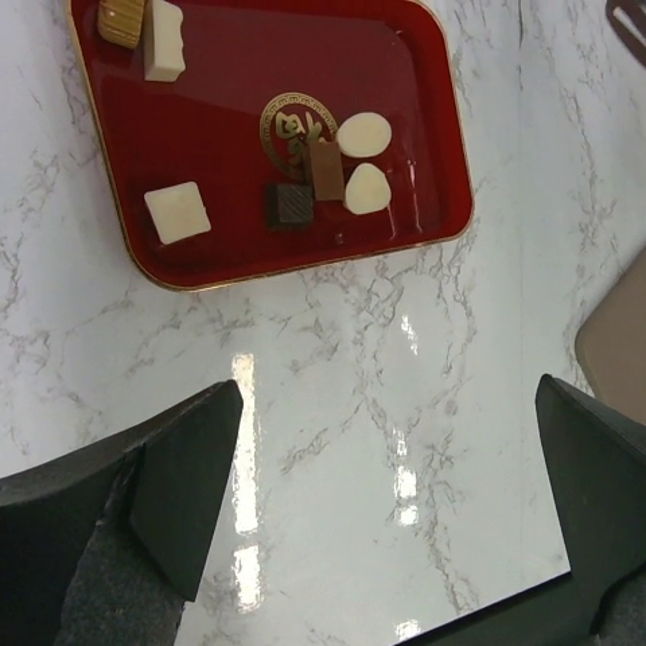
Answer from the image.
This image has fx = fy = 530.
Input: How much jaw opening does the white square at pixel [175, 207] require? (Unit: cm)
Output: About 2.6 cm.
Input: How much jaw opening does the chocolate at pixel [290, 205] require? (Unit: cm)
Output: About 2.8 cm.
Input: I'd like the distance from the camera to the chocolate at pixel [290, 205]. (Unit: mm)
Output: About 313 mm.
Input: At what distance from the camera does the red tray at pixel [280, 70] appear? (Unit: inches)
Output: About 12.8 in.
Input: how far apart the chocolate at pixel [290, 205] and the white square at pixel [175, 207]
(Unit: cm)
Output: About 6.6 cm.
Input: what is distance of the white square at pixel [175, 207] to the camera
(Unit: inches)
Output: About 10.8 in.
